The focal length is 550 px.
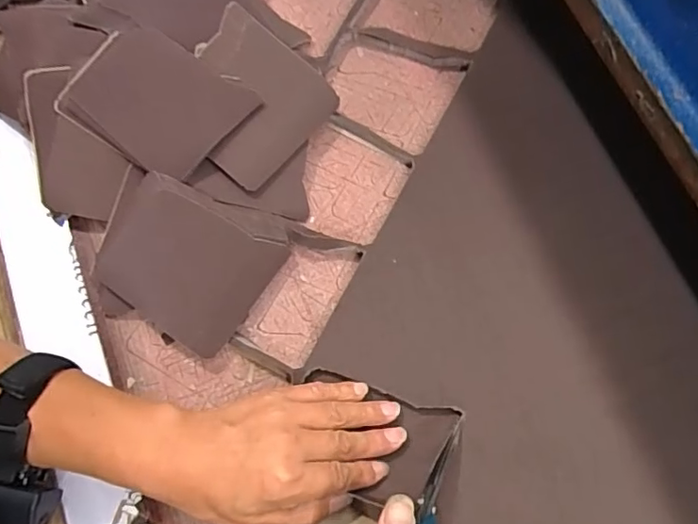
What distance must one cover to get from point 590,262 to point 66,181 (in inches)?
15.92

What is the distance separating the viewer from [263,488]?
1.053 feet

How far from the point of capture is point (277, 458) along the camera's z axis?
0.325m

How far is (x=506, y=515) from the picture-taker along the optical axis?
36.8cm

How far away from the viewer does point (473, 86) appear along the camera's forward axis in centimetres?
46.6

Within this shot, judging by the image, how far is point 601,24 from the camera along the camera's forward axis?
1.200 feet

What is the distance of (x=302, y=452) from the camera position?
0.337 m

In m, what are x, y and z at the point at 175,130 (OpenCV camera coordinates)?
(-0.133, -0.101, 0.421)

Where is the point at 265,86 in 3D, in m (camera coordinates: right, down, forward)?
(-0.066, -0.138, 0.432)

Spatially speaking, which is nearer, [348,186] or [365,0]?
[348,186]

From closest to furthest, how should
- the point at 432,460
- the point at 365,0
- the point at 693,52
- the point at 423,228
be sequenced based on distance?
1. the point at 693,52
2. the point at 432,460
3. the point at 423,228
4. the point at 365,0

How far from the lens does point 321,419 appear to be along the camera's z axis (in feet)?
1.177

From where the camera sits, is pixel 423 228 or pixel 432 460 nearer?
pixel 432 460

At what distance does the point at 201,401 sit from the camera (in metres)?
0.397

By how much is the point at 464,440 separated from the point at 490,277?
0.119 meters

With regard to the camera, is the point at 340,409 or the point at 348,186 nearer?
the point at 340,409

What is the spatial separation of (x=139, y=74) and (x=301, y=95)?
0.418 ft

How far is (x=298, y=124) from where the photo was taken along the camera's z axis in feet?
1.431

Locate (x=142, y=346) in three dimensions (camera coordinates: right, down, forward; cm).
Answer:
(-15.3, 6.3, 40.8)

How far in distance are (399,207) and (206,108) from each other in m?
0.167

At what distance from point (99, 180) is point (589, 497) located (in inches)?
16.52

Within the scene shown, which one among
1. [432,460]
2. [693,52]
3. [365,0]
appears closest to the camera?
[693,52]

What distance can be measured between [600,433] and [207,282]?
0.296 m
